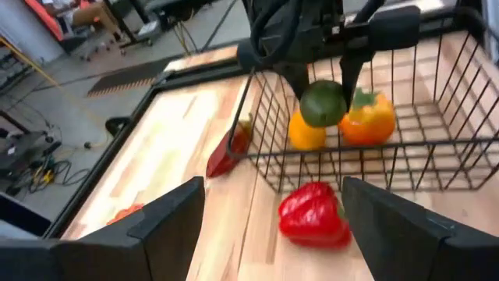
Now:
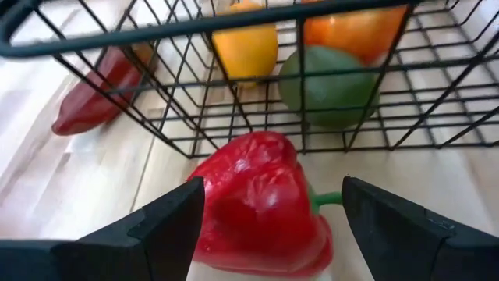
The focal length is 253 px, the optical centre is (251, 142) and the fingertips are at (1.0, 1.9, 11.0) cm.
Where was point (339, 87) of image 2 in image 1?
[361, 158]
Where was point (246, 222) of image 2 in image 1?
[309, 221]
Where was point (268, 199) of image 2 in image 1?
[320, 210]
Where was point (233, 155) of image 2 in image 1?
[303, 192]
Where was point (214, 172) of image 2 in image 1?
[293, 200]
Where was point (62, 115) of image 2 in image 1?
[210, 168]
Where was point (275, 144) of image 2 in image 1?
[323, 187]
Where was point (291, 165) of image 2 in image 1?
[331, 196]
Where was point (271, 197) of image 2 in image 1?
[321, 209]
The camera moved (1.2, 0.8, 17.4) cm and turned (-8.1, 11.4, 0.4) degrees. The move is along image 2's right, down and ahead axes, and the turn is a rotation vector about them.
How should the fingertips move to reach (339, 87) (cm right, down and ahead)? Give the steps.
Match in image 1: (361, 158)
Lens distortion: small
With the camera's turn undone = (361, 158) rotated by (8.1, -11.4, -0.4) degrees = (305, 122)
Parallax in y = 122 - 87 = 35 px
Pixels from centre = 122 - 142 = -20 px
Depth = (focal length · move down - pixels from centre · move ahead) / parallax = (253 · 0.8 - (-20) · 17.4) / 35 = (202.4 - (-348)) / 35 = 550.4 / 35 = 15.7 cm
Right of the camera = (x - centre x) · depth / focal length = (339 - 251) · 15.7 / 253 = 5.5 cm
Down from the camera = (y - centre y) · depth / focal length = (87 - 142) · 15.7 / 253 = -3.4 cm
From the fingertips = (right, down, depth) - fingertips = (5.5, -3.4, 15.7) - (1.0, 1.9, 11.0) = (4.5, -5.3, 4.7) cm
Would the fingertips close on that exact spot? no
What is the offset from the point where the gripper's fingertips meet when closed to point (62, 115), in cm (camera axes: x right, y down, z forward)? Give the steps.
Match in image 1: (210, 168)
Lens distortion: small
With the camera's turn undone = (210, 168) rotated by (8.1, -11.4, -0.4) degrees = (156, 133)
Parallax in x = 156 - 62 = 94 px
Pixels from centre = 156 - 251 = -95 px
Depth = (focal length · move right - pixels from centre · move ahead) / parallax = (253 · 1.2 - (-95) · 17.4) / 94 = (303.6 - (-1653)) / 94 = 1956.6 / 94 = 20.8 cm
Right of the camera ≈ -15.8 cm
Down from the camera ≈ -2.3 cm
From the fingertips = (right, down, depth) - fingertips = (-15.8, -2.3, 20.8) - (1.0, 1.9, 11.0) = (-16.8, -4.2, 9.8) cm
Would the fingertips close on that exact spot? no
